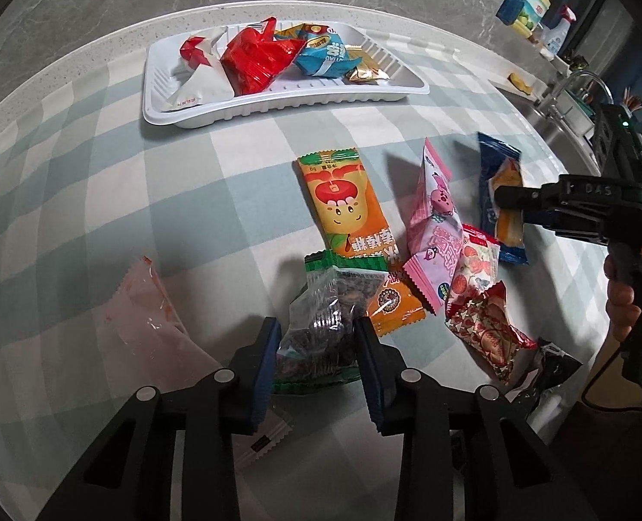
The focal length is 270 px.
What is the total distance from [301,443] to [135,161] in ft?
0.70

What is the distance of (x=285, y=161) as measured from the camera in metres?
0.18

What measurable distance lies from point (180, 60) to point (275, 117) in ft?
0.57

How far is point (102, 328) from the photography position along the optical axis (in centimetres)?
10.9

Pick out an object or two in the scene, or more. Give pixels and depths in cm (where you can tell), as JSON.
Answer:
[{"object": "blue bar", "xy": [499, 185], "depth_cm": 19.3}, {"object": "orange packet", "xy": [346, 202], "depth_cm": 16.3}, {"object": "white tray", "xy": [282, 95], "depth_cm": 17.0}, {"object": "tap", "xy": [589, 73]}, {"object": "pale pink wrapper", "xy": [153, 322]}]

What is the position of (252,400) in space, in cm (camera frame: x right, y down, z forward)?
(-2.0, 4.1, 6.9)

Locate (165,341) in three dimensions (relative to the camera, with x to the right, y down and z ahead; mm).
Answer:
(-76, 40, 110)

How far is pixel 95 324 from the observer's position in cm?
10.9

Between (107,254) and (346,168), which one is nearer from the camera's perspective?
(107,254)

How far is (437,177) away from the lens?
165 millimetres

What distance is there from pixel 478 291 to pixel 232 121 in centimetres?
22.2

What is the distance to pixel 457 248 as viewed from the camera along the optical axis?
0.15 metres

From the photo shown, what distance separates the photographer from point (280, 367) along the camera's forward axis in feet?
0.36

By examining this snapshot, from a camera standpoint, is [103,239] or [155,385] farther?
[103,239]

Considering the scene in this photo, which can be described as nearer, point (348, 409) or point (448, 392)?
point (448, 392)

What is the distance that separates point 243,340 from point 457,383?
0.13 meters

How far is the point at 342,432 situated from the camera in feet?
0.39

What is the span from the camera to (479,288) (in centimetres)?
15.7
